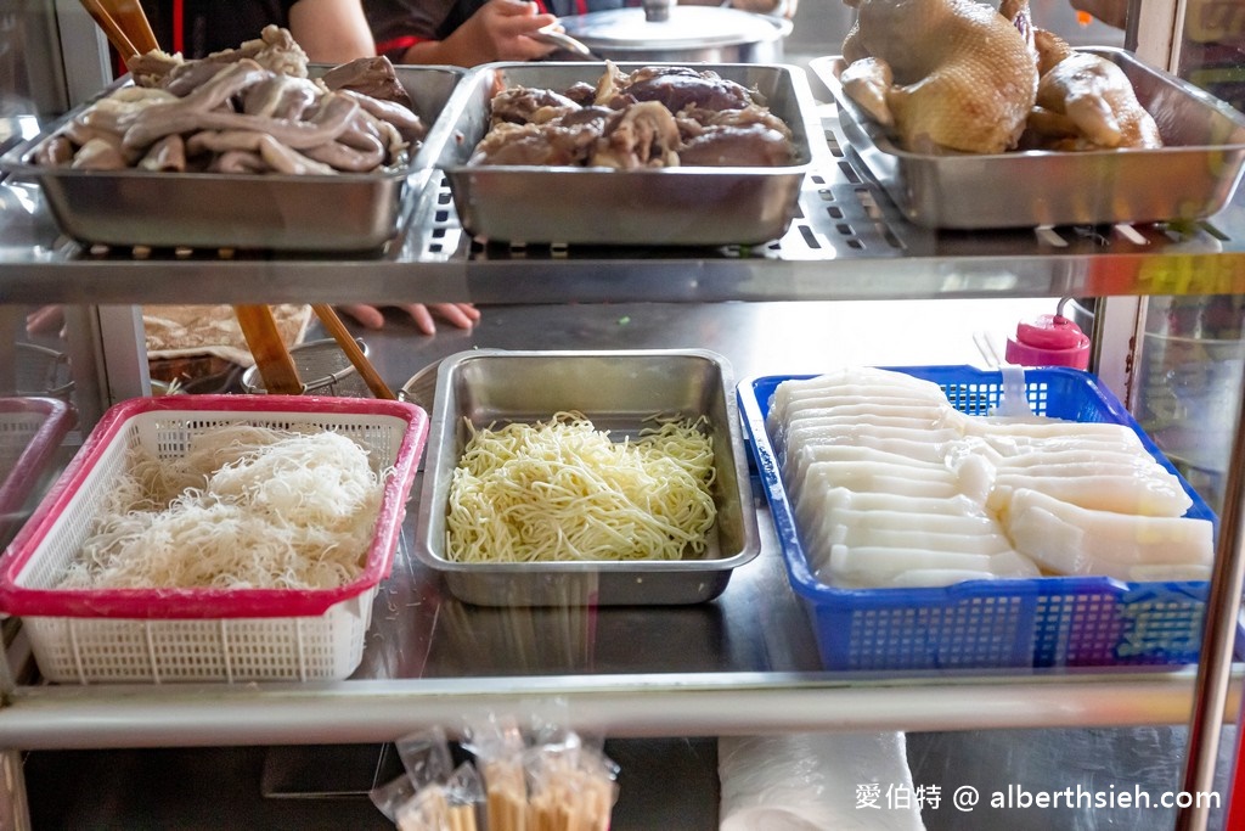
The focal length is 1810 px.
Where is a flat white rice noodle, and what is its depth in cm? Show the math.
Location: (910, 561)
Edge pixels: (820, 571), (1031, 563)
Apparent size = sqrt((1031 - 820)^2 + (571 - 563)^2) = 211 px
Physical size: about 14.8 cm
Depth = focal length * physical size / apparent size = 1810 * 14.8 / 211 = 127.0 cm
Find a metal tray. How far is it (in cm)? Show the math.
Location: (629, 190)
Edge pixels: (438, 163), (800, 174)
Apparent size = sqrt((800 - 438)^2 + (174 - 163)^2) = 362 px
Physical size: about 22.4 cm
Depth = focal length * physical size / apparent size = 1810 * 22.4 / 362 = 112.0 cm
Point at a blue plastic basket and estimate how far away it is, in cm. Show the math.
Location: (989, 606)
Edge pixels: (772, 512), (1201, 621)
Apparent size = sqrt((1201 - 772)^2 + (621 - 512)^2) = 443 px
Physical size: about 31.0 cm
Depth = focal length * physical size / apparent size = 1810 * 31.0 / 443 = 126.7 cm
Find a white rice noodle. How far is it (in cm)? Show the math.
Location: (236, 516)
Edge pixels: (84, 543), (379, 490)
Apparent size = sqrt((379 - 84)^2 + (543 - 490)^2) = 300 px
Physical size: about 22.1 cm
Depth = focal length * physical size / apparent size = 1810 * 22.1 / 300 = 133.3 cm
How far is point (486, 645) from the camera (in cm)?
131.1
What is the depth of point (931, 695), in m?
1.244
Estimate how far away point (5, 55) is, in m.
1.288
